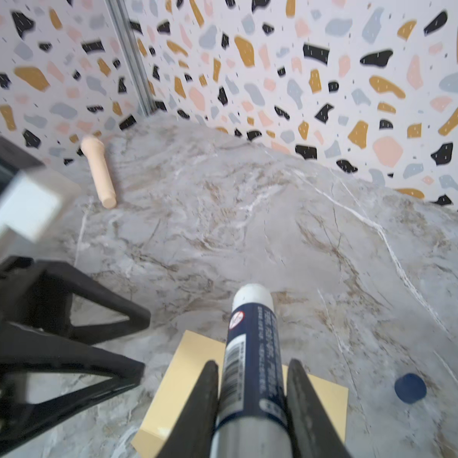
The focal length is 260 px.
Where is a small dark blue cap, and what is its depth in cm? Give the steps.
Position in the image: (410, 387)
Edge pixels: (397, 395), (423, 381)
Span in pixels = √((423 - 397)² + (395 - 381)²) = 30 px
Real span ≈ 3.3 cm
Depth = focal length × real span / span in pixels = 260 × 3.3 / 30 = 28.6 cm
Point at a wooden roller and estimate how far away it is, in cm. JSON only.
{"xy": [98, 170], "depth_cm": 55.6}
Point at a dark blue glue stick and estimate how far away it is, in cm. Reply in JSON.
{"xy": [251, 329], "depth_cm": 11.2}
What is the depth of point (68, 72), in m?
0.626
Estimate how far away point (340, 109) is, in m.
0.519
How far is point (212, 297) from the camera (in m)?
0.390
